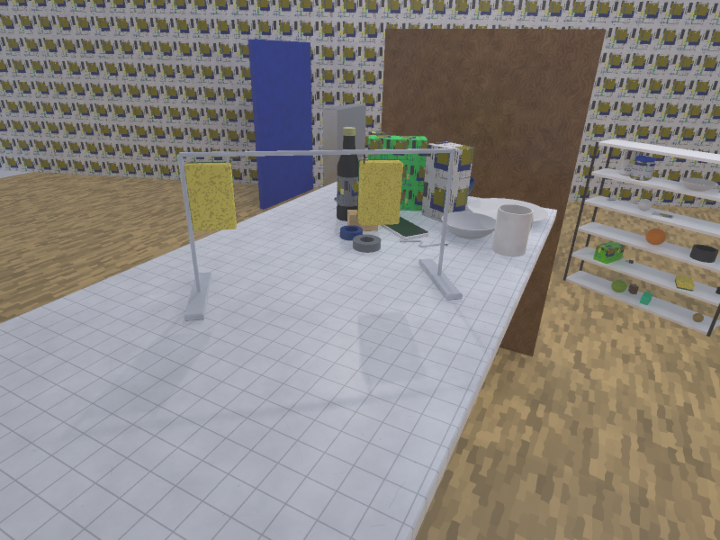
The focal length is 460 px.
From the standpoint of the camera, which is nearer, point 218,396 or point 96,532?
point 96,532

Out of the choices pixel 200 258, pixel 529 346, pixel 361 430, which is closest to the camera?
pixel 361 430

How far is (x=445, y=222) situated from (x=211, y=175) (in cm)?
41.3

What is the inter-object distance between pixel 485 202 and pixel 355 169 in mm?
415

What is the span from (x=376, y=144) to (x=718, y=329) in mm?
1913

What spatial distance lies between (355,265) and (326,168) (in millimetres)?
1573

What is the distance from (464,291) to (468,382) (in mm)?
271

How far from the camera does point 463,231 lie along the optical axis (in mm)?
1068

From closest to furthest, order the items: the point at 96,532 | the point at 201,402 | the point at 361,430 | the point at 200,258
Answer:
1. the point at 96,532
2. the point at 361,430
3. the point at 201,402
4. the point at 200,258

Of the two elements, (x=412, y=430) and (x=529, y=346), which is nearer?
(x=412, y=430)

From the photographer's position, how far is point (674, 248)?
85.11 inches

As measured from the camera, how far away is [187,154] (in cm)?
70.6

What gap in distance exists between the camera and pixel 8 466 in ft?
1.573

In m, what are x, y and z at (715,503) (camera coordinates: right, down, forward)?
(0.980, 0.644, 1.270)

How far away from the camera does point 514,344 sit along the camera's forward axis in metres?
1.889

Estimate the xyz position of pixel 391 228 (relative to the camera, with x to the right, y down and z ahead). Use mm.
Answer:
(79, -103, 1138)

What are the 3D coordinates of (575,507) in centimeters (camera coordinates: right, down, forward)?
(58.5, 64.4, 125.0)

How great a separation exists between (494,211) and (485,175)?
440 mm

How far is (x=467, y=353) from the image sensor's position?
0.682 meters

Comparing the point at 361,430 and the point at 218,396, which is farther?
the point at 218,396

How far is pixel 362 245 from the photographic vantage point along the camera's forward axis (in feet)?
3.313

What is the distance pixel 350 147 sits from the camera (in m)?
1.134

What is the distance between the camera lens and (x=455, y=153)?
1.119m
